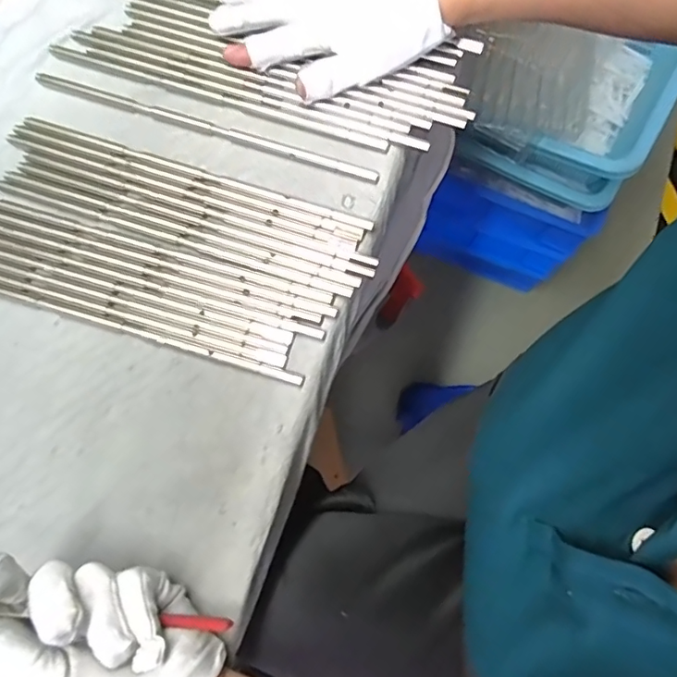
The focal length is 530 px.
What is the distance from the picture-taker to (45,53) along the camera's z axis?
0.386 meters

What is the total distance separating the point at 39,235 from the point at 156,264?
0.274 ft

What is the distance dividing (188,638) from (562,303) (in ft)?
3.105

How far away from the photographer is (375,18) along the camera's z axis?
35.0 centimetres

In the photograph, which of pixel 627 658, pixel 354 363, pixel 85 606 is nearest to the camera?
pixel 627 658

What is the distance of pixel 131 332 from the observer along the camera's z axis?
34.4 cm

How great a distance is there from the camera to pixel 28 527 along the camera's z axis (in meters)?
0.322

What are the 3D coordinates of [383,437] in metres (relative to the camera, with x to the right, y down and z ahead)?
(0.088, 0.195, 1.045)

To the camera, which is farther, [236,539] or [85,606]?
[236,539]

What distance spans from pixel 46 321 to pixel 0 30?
8.89 inches

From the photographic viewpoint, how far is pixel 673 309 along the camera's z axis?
204mm

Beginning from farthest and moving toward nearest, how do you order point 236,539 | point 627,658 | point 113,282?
point 113,282 → point 236,539 → point 627,658

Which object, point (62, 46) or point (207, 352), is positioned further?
point (62, 46)

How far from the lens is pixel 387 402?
3.512 ft

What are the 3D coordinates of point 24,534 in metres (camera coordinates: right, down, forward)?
(-0.189, 0.118, 0.321)

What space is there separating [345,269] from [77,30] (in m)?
0.267

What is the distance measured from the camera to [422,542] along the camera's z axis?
414 millimetres

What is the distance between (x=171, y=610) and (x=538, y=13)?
0.418 m

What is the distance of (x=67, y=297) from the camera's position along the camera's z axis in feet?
1.145

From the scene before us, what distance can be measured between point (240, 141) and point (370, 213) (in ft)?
0.345

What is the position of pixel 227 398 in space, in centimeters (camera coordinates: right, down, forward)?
(-7.0, 3.8, 33.7)

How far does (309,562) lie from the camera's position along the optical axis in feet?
1.256
